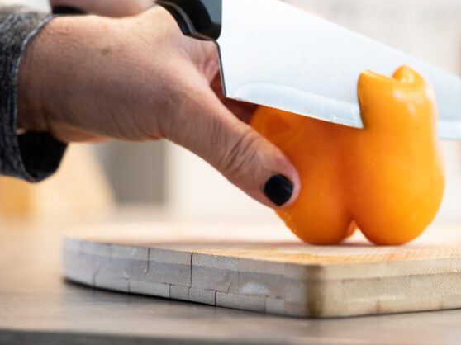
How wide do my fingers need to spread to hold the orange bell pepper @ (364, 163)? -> Approximately 0.087m.
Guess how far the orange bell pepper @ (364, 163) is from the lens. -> Approximately 0.532m.
